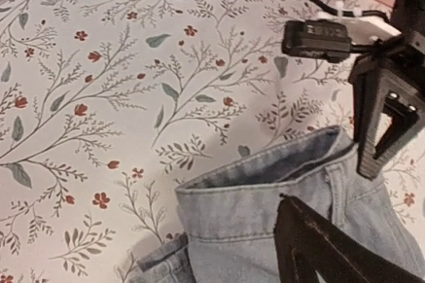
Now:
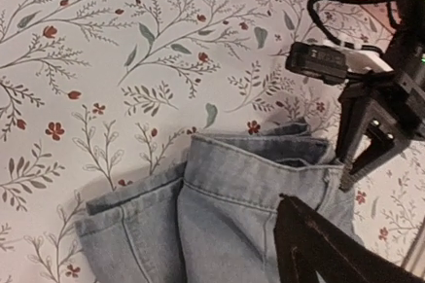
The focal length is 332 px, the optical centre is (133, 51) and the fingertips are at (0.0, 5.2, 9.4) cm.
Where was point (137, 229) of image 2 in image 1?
[185, 277]
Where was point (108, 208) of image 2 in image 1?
[156, 264]
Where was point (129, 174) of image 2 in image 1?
[175, 227]
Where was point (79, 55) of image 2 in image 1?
[111, 127]
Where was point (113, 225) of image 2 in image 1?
[162, 278]
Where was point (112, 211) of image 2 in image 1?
[159, 266]
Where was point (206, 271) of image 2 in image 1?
out of view
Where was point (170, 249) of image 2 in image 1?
out of view
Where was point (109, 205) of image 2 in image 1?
[156, 261]
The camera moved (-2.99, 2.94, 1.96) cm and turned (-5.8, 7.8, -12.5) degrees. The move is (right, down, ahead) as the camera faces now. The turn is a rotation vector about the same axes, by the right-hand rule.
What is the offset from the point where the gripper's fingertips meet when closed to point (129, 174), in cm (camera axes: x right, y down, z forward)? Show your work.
Same point in image 1: (175, 227)
Lens distortion: noticeable, but triangulation still works here
With the camera's turn undone = (175, 227) rotated by (5.8, -7.8, 12.5) degrees = (95, 186)
Parallax in x = 95 - 129 = -34 px
Pixels from centre = 95 - 133 = -38 px
Depth = (focal length * move right - pixels from centre * move ahead) / parallax = (332 * (-2.99) - (-38) * 1.96) / (-34) = (-992.68 - (-74.48)) / (-34) = -918.2 / (-34) = 27.0 cm
Right of the camera: about -0.3 cm
Down from the camera: about 10.5 cm
Offset = (right, down, depth) - fingertips = (-0.3, 10.5, 27.0) - (0.0, 5.2, 9.4) = (-0.3, 5.3, 17.6) cm
Is that point where the fingertips would close? no
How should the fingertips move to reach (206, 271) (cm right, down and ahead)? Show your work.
Same point in image 1: out of view, so can't triangulate
Depth by eye: about 22.1 cm
Right of the camera: about 5.9 cm
Down from the camera: about 17.7 cm
Offset = (right, down, depth) - fingertips = (5.9, 17.7, 22.1) - (0.0, 5.2, 9.4) = (5.9, 12.5, 12.7) cm
Is that point where the fingertips would close? no
